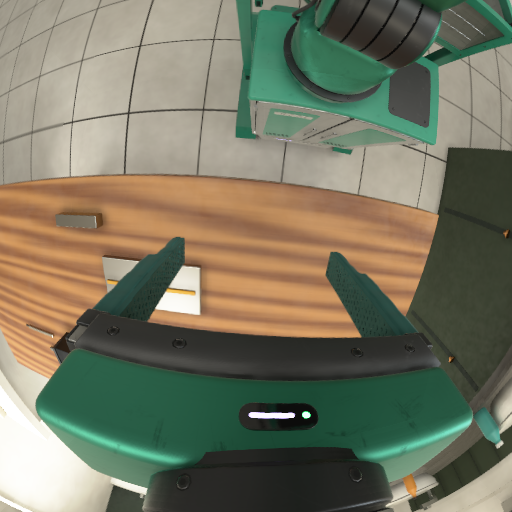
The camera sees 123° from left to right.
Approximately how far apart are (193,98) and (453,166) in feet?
4.97

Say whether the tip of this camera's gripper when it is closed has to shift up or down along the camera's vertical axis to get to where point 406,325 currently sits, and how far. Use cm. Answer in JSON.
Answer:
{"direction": "down", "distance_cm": 3.6}

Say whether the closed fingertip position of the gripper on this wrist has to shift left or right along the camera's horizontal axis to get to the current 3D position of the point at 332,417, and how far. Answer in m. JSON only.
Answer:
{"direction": "right", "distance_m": 0.018}

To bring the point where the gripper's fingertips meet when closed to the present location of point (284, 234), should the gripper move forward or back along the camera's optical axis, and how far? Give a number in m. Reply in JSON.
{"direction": "forward", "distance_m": 0.181}

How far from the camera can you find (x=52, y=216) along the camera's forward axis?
1.200 ft

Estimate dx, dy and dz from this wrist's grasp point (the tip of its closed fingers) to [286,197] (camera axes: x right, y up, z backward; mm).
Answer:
(47, 93, -159)

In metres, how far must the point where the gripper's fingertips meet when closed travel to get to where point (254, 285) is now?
0.22

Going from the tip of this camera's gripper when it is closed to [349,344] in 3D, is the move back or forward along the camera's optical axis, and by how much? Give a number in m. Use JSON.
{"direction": "back", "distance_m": 0.133}

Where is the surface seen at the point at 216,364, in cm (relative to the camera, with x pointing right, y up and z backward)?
(-1.1, -3.1, -6.3)

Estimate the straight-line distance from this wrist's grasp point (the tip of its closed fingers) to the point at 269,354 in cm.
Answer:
14.2

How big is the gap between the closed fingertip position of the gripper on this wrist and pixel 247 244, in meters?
0.19

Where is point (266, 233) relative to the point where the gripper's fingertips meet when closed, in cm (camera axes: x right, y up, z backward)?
(1.6, 3.8, -18.1)

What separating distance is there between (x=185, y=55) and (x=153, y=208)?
1.09 metres

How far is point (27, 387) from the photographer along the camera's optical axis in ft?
2.54

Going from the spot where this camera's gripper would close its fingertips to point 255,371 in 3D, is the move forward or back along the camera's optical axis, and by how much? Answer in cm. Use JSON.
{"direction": "back", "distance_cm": 14.6}

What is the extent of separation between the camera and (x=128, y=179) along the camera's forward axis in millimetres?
350

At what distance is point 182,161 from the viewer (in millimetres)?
1094

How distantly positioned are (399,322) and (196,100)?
1243 mm

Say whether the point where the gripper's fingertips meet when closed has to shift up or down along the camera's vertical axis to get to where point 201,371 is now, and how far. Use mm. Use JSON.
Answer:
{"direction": "down", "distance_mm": 31}

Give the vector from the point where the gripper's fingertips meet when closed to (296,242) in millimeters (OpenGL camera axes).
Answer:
(67, 23, -187)
